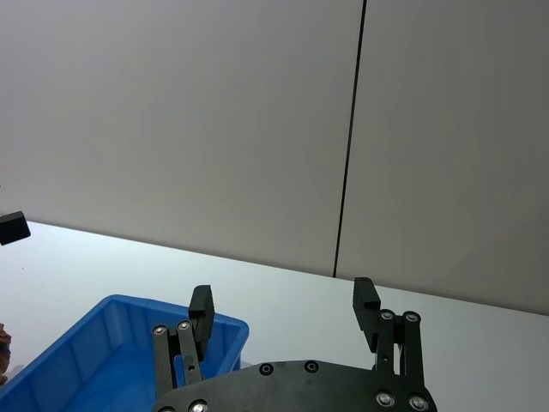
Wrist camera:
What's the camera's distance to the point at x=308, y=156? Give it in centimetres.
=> About 51.7 centimetres.
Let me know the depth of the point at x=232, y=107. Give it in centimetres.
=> About 52.1 centimetres.
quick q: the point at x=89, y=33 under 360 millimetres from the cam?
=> No.
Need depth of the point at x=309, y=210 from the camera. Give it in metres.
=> About 0.550 metres.
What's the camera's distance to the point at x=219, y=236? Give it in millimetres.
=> About 619 millimetres.
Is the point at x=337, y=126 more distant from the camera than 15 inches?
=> Yes.
